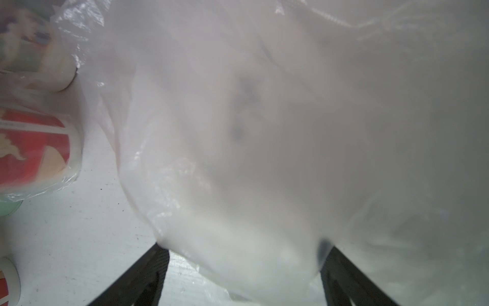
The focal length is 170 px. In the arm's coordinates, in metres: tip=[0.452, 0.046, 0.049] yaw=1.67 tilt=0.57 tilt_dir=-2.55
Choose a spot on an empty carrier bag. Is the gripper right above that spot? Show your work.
Empty carrier bag: pixel (264, 133)
Where the gripper would land: (257, 225)
Gap right in the picture ≈ 0.005 m
Gap up in the picture ≈ 0.064 m
Picture right, in the arm's axes = (cos(yaw), sin(yaw)) = (cos(1.67), sin(1.67)) = (-0.099, 0.995)
Picture up, in the arm's axes = (-sin(yaw), cos(yaw)) = (-0.995, -0.099)
Move = gap right × picture right + gap up × picture up = 0.005 × (-0.099, 0.995) + 0.064 × (-0.995, -0.099) = (-0.064, -0.001) m
New position = tip + move = (0.452, 0.046) + (-0.064, -0.001) = (0.388, 0.045) m
Distance to move = √((-0.064)² + (-0.001)²) = 0.064 m
Lined up (within 0.02 m)? 0.064 ≥ 0.02, so no
